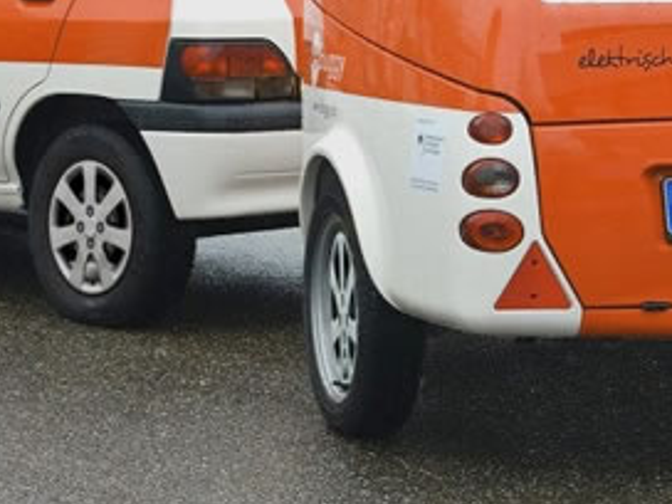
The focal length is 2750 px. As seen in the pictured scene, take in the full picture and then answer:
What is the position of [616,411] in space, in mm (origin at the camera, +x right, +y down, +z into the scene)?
(745, 423, 7347)

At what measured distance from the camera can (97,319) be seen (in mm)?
8380

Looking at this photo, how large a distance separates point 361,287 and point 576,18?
3.04 feet

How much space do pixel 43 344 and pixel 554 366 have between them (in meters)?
1.53

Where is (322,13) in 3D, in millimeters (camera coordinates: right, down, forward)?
(-35, -622, 7162)

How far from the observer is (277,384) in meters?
7.68

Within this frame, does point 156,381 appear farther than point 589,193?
Yes

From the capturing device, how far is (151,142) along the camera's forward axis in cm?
811

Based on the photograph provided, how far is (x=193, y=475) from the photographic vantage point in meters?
6.64

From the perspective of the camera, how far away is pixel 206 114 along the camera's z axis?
26.4 feet

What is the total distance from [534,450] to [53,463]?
120 cm

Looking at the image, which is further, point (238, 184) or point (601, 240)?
point (238, 184)

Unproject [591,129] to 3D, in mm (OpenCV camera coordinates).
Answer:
(567, -271, 6111)

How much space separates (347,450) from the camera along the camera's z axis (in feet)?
22.6

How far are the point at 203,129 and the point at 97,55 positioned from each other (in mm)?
465

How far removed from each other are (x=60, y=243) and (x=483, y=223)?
263cm

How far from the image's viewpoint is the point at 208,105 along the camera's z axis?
317 inches

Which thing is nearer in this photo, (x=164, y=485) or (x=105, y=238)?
(x=164, y=485)

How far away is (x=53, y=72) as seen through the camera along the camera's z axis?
838 cm

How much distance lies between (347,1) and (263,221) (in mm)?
1382

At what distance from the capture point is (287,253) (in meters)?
9.83
